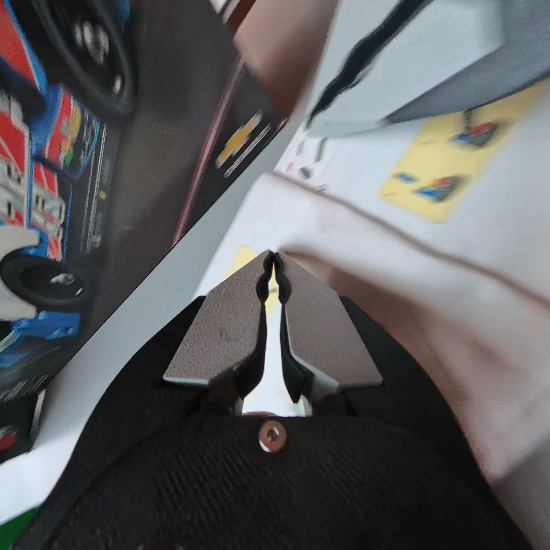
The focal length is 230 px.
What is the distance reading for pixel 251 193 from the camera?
17.0 centimetres

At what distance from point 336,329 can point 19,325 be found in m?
0.244

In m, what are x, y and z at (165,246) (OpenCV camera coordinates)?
(-0.097, -0.025, 0.205)

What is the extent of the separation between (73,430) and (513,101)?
43.3 centimetres

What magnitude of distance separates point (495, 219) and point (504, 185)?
1.8 centimetres

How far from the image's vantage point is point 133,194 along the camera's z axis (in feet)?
0.501

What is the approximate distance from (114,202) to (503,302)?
8.81 inches

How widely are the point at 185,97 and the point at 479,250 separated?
174 millimetres

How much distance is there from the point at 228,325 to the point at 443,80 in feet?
0.397

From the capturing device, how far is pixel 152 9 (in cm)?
9.5

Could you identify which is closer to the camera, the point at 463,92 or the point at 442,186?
the point at 463,92

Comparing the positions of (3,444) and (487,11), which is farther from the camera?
(3,444)

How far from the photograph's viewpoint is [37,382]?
24.8 centimetres

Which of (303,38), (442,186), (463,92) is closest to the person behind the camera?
(463,92)

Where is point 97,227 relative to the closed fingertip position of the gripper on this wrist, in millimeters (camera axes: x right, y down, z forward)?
(-120, -18, 4)

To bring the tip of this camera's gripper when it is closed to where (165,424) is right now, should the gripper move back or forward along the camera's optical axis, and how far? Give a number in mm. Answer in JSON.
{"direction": "back", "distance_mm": 97}

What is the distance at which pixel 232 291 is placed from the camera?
9.8cm

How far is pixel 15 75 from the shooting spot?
8.9cm

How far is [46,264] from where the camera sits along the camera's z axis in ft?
0.512

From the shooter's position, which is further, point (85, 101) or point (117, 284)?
point (117, 284)

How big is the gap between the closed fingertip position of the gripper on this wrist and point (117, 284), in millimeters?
153

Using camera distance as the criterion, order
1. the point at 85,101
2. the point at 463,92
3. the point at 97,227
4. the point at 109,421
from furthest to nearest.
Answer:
the point at 97,227 → the point at 85,101 → the point at 463,92 → the point at 109,421

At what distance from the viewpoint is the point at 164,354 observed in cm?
7.1

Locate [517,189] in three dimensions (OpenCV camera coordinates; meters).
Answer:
(0.122, -0.043, 0.116)

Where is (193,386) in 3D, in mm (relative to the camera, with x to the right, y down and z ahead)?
(-22, 31, 63)

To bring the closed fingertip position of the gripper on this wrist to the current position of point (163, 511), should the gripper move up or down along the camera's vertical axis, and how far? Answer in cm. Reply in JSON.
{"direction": "down", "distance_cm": 5.6}

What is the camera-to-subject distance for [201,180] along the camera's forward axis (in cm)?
17.3
